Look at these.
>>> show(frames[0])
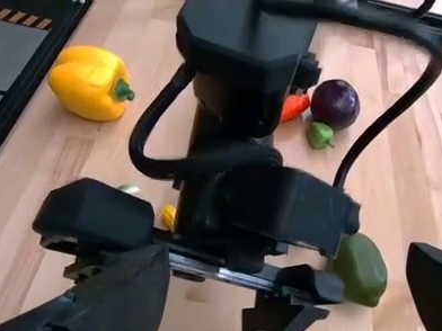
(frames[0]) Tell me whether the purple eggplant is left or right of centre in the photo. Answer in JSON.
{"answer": "right"}
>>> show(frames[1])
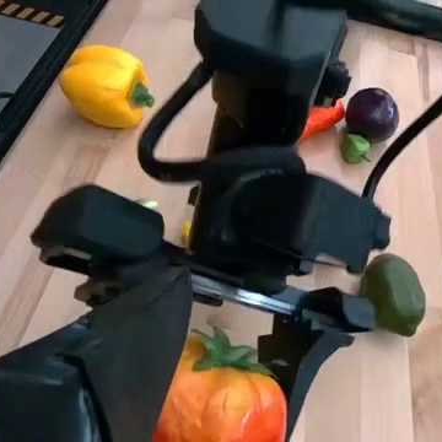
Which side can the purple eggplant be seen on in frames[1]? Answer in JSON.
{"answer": "right"}
